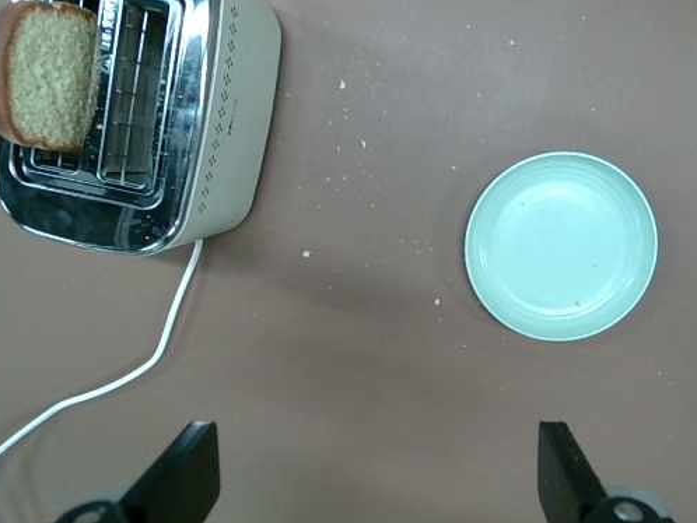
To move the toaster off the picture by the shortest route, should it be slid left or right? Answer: left
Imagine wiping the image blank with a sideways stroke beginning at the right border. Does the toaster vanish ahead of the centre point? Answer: no
